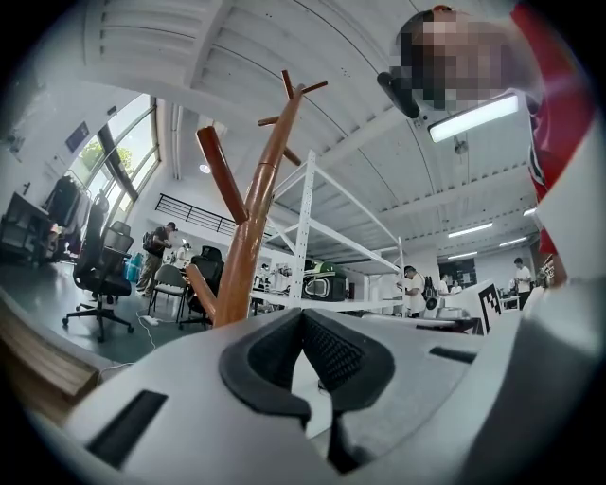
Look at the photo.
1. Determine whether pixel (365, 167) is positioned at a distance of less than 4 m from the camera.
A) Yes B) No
A)
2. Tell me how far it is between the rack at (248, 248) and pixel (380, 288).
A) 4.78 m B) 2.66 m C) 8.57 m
B)
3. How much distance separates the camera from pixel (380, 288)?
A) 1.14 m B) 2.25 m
B)
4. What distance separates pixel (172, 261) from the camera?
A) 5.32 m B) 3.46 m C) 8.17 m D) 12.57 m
B)
